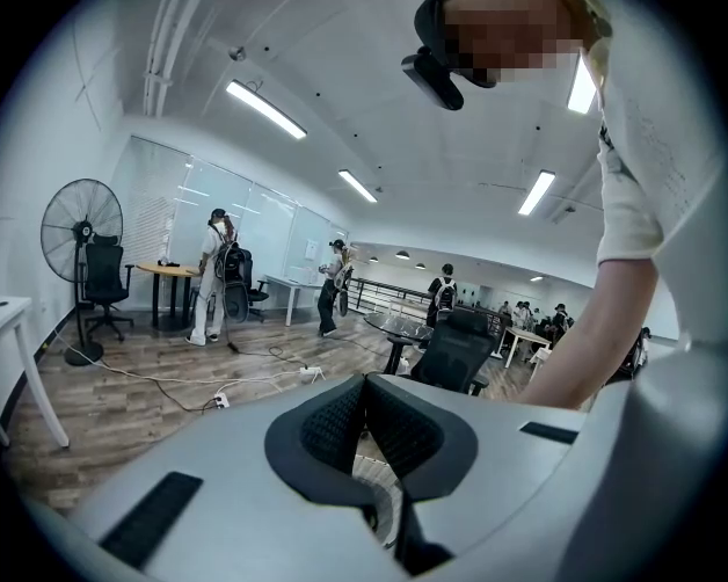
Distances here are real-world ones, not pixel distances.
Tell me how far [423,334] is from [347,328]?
2.49 meters

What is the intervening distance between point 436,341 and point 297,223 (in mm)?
4268

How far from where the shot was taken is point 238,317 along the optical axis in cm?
182.5

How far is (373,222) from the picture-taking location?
6.06 meters

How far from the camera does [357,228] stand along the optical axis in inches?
250.39

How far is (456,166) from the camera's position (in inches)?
131.32

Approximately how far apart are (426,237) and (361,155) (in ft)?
9.84

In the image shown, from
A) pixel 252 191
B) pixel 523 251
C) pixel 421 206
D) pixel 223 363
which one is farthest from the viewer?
pixel 421 206

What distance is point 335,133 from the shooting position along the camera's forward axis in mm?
3003

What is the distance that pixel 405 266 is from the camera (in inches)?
264.01

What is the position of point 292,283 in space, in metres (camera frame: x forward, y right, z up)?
(3.217, -1.371, 0.145)

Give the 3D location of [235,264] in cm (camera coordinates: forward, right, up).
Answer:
(176.8, -150.1, 30.5)

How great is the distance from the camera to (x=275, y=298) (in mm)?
4136

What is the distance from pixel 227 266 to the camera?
5.522 feet

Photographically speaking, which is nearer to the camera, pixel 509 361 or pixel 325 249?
pixel 509 361

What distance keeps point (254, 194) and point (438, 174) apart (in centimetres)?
445.9

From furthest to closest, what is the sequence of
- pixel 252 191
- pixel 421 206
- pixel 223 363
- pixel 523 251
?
pixel 421 206 → pixel 523 251 → pixel 252 191 → pixel 223 363

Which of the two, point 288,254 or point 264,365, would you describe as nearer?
point 264,365

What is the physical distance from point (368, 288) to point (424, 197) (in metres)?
3.68

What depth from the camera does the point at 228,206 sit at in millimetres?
2698

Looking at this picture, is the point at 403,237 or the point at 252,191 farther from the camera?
the point at 403,237

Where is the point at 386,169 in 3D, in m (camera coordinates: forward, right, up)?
(4.286, 0.634, 3.394)

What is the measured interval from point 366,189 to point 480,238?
3.44m
